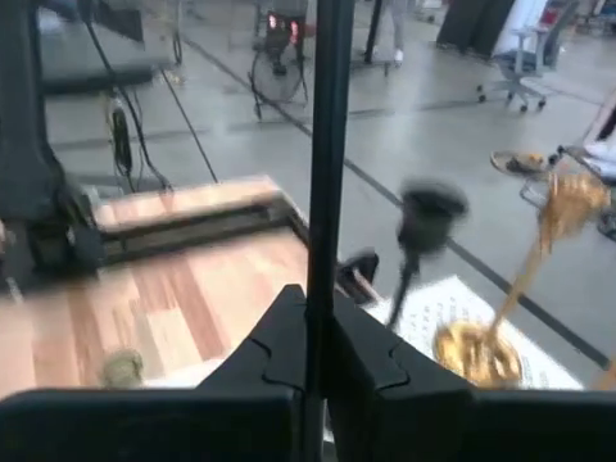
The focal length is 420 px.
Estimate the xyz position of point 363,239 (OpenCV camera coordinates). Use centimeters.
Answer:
(28.3, 4.4, 219.6)

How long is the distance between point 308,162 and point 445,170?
3.172 ft

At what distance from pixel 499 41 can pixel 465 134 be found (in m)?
1.648

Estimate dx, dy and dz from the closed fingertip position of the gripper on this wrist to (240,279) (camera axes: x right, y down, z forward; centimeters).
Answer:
(-10.0, 5.1, 49.2)

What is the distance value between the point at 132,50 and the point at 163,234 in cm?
62.0

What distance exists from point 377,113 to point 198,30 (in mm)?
2660

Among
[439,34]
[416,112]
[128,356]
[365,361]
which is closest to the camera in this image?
[365,361]

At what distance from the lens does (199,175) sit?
2.495 meters

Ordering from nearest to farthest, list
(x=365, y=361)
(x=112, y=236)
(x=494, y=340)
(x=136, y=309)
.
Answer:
(x=365, y=361) → (x=494, y=340) → (x=136, y=309) → (x=112, y=236)

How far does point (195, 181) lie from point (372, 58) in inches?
125.29

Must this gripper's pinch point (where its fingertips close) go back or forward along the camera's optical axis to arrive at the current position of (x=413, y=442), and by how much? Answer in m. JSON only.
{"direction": "back", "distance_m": 0.061}

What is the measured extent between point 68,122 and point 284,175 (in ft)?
5.255

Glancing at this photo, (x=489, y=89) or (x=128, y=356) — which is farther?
(x=489, y=89)

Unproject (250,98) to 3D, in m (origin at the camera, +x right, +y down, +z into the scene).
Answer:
(-0.500, -1.150, 3.595)

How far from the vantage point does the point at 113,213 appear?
2.228 feet

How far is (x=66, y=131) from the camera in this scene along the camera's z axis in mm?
2697

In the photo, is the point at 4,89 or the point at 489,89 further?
the point at 489,89

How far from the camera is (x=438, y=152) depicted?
3.210 meters

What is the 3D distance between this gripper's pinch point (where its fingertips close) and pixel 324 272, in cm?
2.5

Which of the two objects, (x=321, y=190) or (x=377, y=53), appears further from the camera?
(x=377, y=53)

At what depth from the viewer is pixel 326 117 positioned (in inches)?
3.01

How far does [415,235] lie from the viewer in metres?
0.205

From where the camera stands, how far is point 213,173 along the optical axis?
251.3 cm

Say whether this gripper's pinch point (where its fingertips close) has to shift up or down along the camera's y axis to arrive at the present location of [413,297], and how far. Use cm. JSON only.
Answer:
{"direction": "down", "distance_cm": 4.2}

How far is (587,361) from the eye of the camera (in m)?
1.746

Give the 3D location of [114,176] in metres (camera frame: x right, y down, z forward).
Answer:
(-0.709, -0.200, 1.478)

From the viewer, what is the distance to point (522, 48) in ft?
13.770
